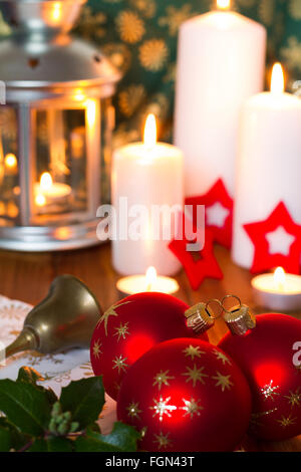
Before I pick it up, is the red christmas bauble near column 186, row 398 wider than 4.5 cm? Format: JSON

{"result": true}

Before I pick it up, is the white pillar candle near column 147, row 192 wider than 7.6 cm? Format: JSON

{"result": false}

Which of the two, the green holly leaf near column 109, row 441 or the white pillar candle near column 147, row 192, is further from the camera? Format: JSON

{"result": "white pillar candle"}

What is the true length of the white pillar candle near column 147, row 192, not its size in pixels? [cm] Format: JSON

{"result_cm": 10.5}

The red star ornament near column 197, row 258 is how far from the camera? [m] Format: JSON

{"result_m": 0.768}

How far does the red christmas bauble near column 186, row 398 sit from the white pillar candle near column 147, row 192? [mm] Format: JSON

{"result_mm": 244}

